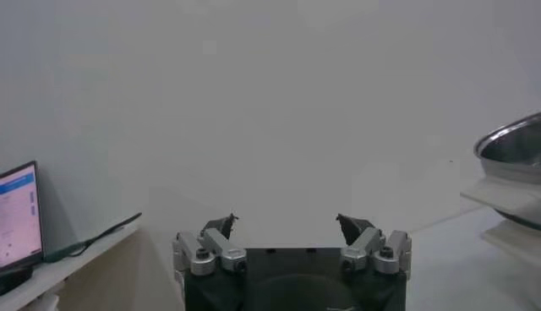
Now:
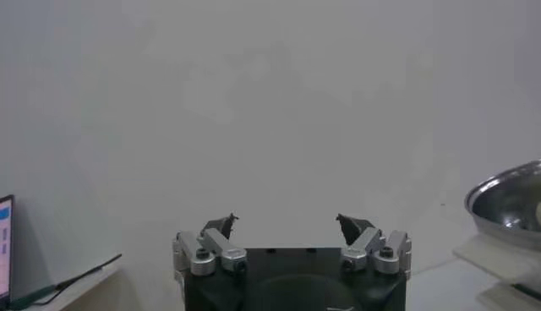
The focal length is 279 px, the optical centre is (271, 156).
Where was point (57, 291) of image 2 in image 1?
[85, 246]
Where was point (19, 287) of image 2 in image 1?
[50, 243]
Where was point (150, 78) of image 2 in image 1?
[158, 40]
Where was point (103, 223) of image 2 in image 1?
[121, 185]
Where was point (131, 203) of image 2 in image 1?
[147, 165]
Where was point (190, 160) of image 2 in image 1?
[202, 121]
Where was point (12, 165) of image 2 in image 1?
[31, 131]
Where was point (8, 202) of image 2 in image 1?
[32, 167]
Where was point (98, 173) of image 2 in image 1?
[113, 137]
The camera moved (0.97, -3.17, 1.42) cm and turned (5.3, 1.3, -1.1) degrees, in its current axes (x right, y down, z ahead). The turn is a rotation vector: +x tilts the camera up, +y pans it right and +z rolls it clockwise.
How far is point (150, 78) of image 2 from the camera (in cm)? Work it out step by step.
Match in image 1: (158, 40)
Lens distortion: small
Corrected for the turn = (158, 40) rotated by (-5.3, -1.3, 1.1) degrees = (156, 66)
Shift in y = 66 - 78 = -12 px
Pixels from centre = 66 - 156 = -90 px
Depth = (focal length * move down - pixels from centre * move ahead) / shift = (279 * (-3.17) - (-90) * 1.42) / (-12) = (-884.43 - (-127.8)) / (-12) = -756.63 / (-12) = 63.1 cm
